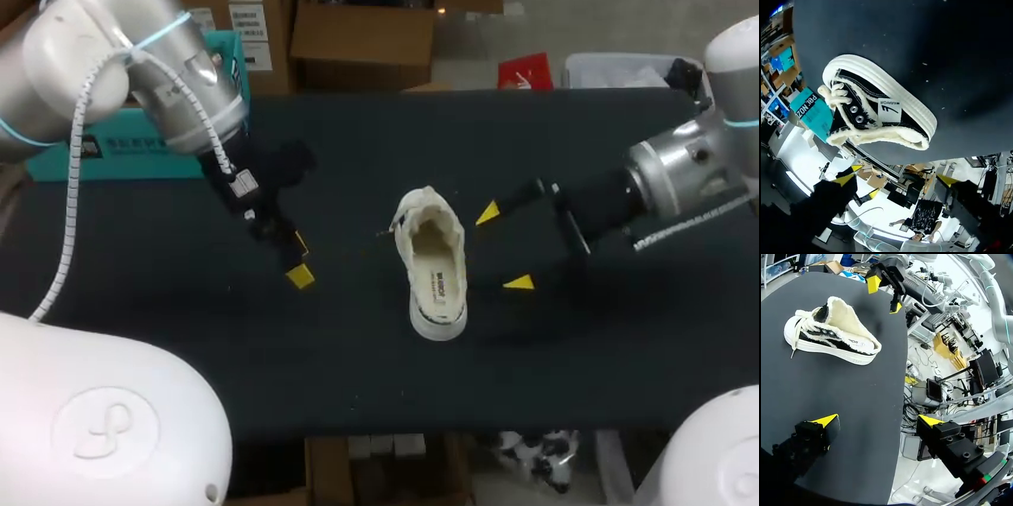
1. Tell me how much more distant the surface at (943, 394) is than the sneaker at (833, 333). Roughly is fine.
Around 37 inches.
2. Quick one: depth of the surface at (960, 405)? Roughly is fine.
Around 75 inches.
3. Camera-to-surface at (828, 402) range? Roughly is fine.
Around 8 inches.
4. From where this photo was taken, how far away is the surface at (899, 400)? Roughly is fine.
Around 12 inches.
